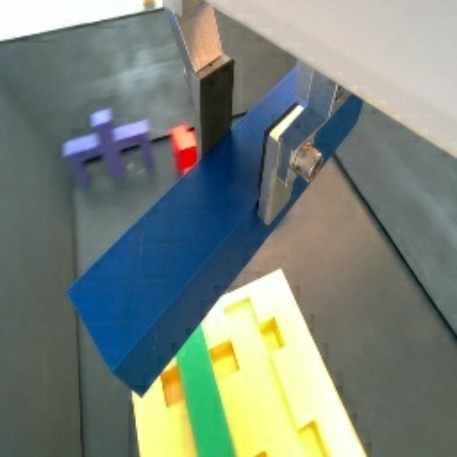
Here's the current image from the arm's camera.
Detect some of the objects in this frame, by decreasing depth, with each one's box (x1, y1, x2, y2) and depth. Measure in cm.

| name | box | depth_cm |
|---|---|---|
| purple plastic block | [62, 109, 155, 186] | 52.7 |
| red block | [168, 125, 196, 175] | 48.3 |
| yellow slotted board | [134, 270, 366, 457] | 33.5 |
| green bar | [177, 327, 236, 457] | 29.4 |

